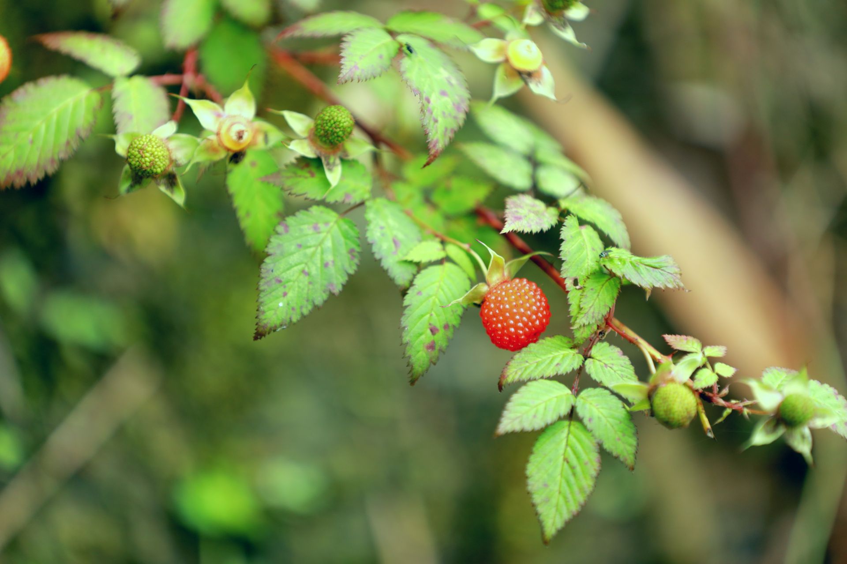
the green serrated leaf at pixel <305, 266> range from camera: 14.7 centimetres
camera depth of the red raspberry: 14.4 centimetres
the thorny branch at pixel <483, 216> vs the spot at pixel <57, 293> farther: the spot at pixel <57, 293>
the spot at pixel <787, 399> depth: 13.3 centimetres
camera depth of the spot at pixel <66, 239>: 25.9 centimetres
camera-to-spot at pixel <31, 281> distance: 24.9 centimetres
